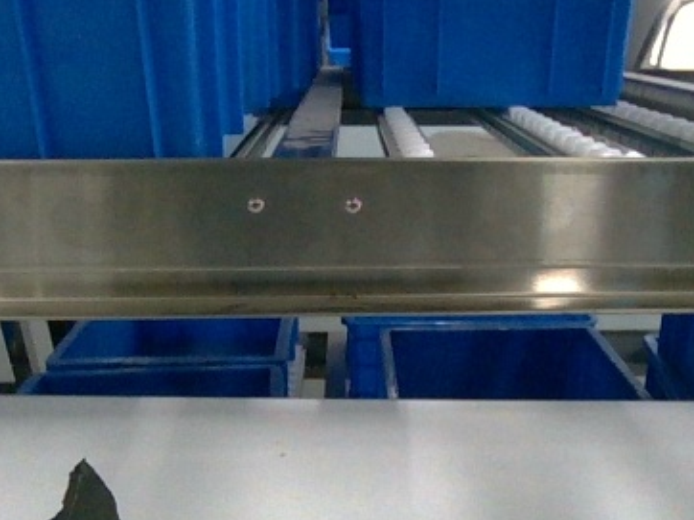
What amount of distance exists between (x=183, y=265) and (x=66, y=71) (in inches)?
4.94

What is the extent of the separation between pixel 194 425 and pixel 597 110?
67.9 cm

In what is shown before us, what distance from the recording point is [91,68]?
452mm

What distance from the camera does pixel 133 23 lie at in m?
0.44

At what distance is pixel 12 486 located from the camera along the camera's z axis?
0.47m

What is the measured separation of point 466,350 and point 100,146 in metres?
0.86

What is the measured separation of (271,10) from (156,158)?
1.364 ft

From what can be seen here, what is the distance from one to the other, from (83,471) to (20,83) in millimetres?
376

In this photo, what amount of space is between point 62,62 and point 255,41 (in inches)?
10.36

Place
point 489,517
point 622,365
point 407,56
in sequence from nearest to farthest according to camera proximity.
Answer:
point 489,517 < point 407,56 < point 622,365

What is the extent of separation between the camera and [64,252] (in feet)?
1.55

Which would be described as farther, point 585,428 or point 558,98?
point 558,98

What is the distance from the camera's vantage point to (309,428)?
525 mm

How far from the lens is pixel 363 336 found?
126.2 cm

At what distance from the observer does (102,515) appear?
9.0cm

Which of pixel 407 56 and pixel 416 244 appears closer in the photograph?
pixel 416 244

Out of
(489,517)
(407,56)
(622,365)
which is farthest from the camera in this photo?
(622,365)

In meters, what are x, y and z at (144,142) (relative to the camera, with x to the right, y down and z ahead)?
(-0.117, -0.067, 0.464)

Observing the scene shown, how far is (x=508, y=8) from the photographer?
91.1cm

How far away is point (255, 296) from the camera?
1.596 feet

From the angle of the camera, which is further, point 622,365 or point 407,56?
point 622,365

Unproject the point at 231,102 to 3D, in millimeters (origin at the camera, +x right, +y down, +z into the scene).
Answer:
(-82, -110, 568)

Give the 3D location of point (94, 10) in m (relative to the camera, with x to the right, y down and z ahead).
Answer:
(-0.137, -0.135, 0.442)
